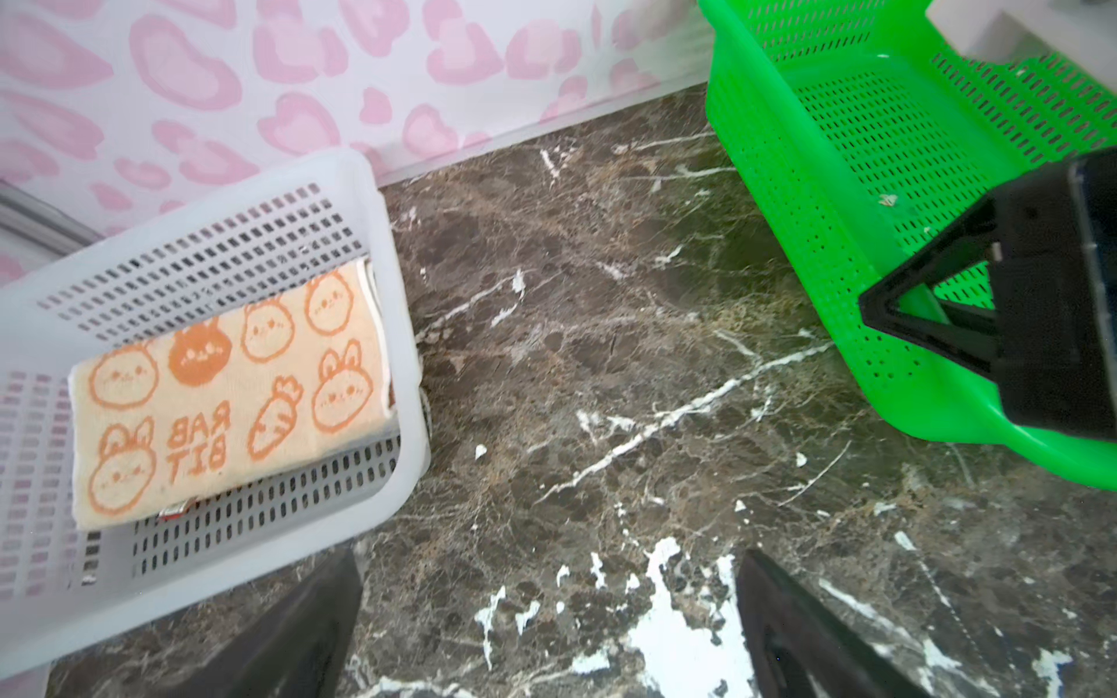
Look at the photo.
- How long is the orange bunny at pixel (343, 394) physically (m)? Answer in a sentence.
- The length of the orange bunny at pixel (343, 394) is about 0.065 m.
